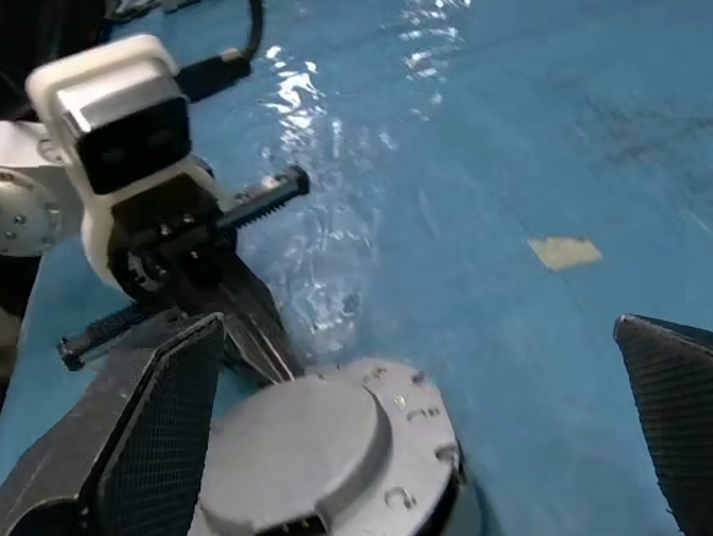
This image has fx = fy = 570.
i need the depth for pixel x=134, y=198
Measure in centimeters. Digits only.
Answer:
22.8
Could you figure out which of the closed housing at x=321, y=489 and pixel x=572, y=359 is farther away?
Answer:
pixel x=572, y=359
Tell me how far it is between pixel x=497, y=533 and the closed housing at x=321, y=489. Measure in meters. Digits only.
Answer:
0.068
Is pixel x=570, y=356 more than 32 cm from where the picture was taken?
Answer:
nope
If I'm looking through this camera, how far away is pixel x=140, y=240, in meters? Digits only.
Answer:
0.221
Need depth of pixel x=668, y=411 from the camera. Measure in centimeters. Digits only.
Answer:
8.6
